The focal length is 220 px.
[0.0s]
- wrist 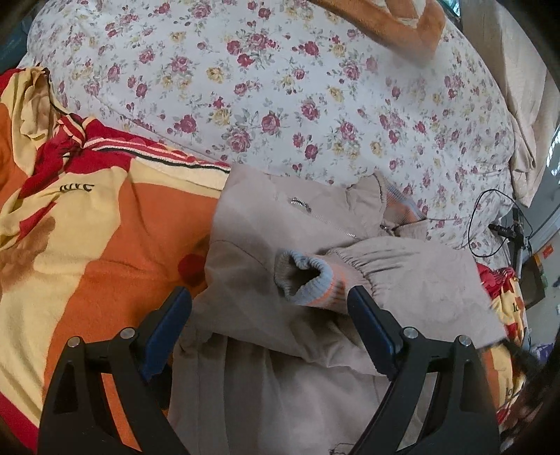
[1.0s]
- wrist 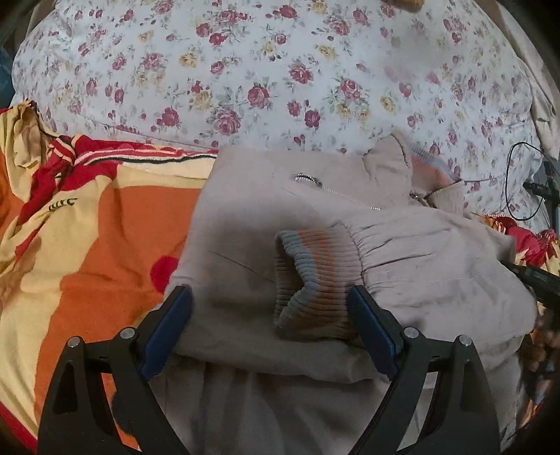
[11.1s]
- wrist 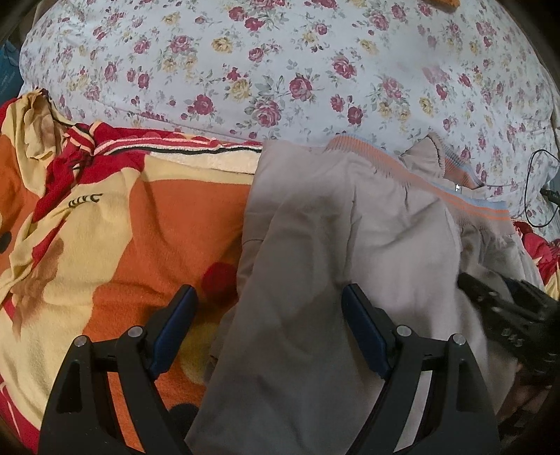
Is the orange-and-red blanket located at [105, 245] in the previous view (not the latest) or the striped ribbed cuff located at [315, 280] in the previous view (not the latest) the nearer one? striped ribbed cuff
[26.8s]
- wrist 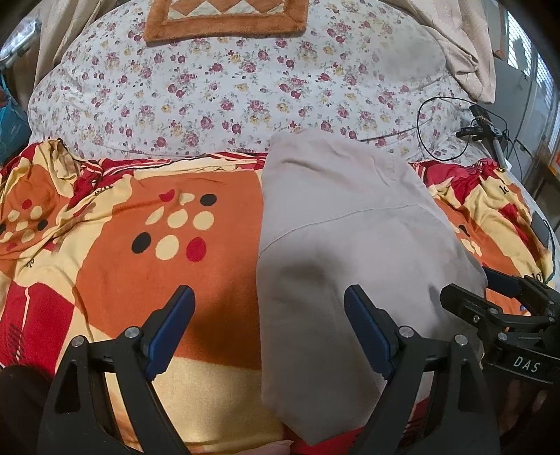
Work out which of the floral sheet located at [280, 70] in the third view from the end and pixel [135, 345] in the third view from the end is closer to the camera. pixel [135, 345] in the third view from the end
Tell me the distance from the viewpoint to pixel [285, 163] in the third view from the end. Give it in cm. 21.1
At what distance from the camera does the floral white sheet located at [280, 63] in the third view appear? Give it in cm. 18.2
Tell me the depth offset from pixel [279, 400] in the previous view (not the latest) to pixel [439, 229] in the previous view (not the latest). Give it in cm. 5.0
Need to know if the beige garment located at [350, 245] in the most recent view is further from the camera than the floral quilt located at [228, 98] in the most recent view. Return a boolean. False
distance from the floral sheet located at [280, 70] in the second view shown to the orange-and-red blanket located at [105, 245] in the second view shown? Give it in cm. 25.1
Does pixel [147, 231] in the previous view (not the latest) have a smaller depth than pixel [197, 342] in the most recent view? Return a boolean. True
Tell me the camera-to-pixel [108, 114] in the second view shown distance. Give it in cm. 20.5
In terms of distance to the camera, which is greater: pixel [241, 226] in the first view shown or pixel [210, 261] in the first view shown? pixel [241, 226] in the first view shown
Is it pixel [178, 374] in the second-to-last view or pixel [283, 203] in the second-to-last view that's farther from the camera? pixel [283, 203] in the second-to-last view
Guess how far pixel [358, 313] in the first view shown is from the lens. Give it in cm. 9.3
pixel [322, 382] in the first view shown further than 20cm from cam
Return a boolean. False
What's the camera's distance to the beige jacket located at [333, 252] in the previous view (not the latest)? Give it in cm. 11.4
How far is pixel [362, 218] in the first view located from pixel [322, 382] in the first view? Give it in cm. 22.8
